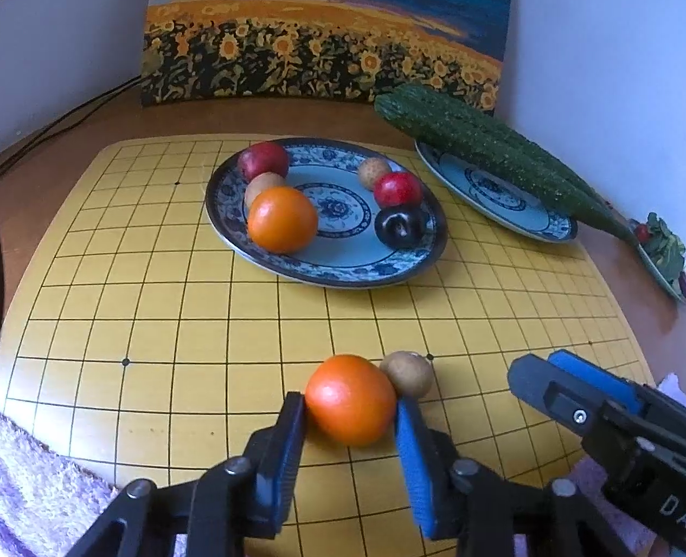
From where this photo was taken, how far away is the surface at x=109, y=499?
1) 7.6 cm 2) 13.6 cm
1) 7.6 cm
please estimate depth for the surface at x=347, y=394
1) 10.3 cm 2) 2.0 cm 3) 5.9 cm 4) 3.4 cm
1) 10.3 cm
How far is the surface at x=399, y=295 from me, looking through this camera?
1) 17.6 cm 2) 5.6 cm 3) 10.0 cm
1) 17.6 cm
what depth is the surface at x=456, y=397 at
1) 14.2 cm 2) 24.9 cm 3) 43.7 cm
1) 14.2 cm
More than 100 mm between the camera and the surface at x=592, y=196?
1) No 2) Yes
2) Yes
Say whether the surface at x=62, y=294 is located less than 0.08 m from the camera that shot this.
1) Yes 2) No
2) No
